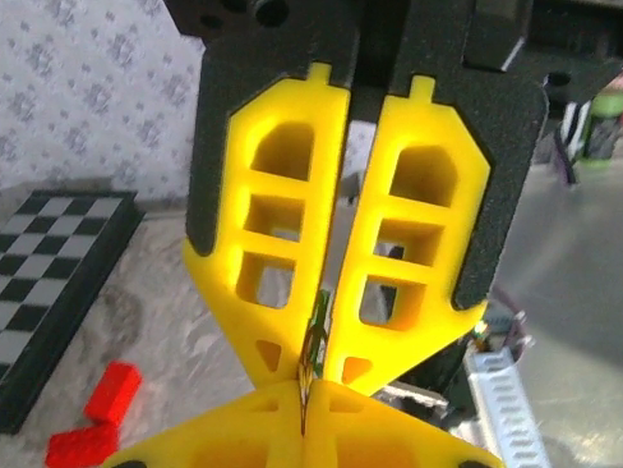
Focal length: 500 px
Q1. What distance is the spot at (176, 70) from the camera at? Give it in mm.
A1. Close to 679 millimeters.

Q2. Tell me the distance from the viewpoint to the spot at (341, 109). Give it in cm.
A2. Estimated at 8.4 centimeters.

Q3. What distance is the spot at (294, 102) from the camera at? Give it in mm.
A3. Approximately 85 millimeters.

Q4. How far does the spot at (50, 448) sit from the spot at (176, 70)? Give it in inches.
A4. roughly 19.0 inches

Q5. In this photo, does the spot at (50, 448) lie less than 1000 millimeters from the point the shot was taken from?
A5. yes

